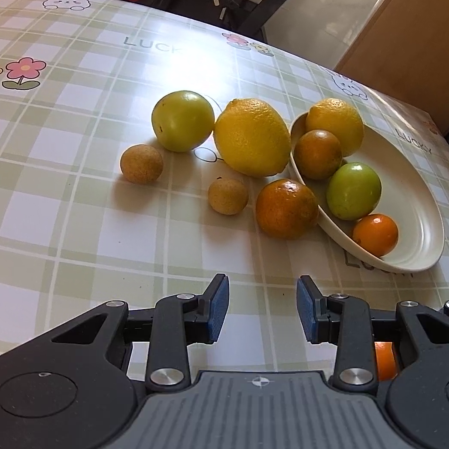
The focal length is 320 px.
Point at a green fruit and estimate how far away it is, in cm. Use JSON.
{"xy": [182, 120], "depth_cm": 21.4}
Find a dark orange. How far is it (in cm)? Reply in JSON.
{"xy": [287, 208], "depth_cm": 20.9}
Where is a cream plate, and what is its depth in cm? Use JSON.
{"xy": [417, 208], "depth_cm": 33.5}
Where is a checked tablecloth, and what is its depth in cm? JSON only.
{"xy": [32, 183], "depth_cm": 16.9}
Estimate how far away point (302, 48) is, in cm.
133.0
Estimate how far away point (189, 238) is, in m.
0.20
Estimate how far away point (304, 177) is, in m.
0.28
